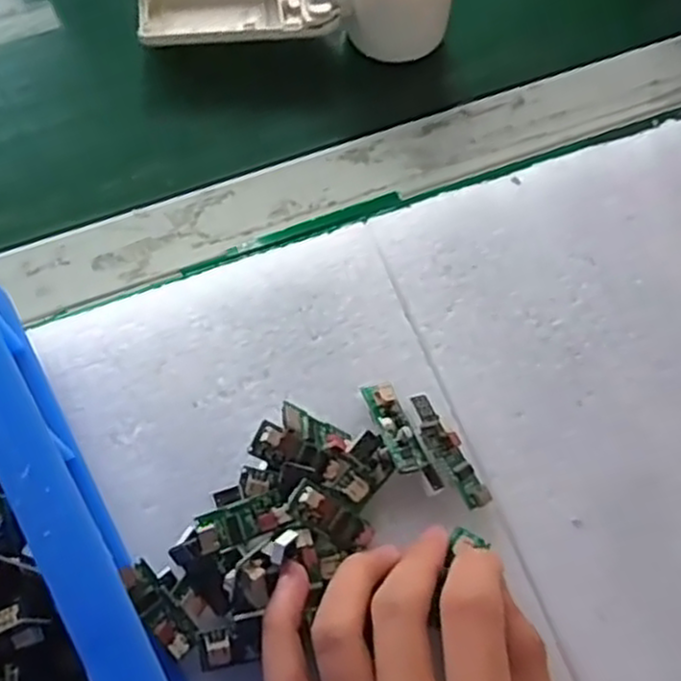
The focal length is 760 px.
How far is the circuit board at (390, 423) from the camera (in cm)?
30.5
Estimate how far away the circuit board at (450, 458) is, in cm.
30.3
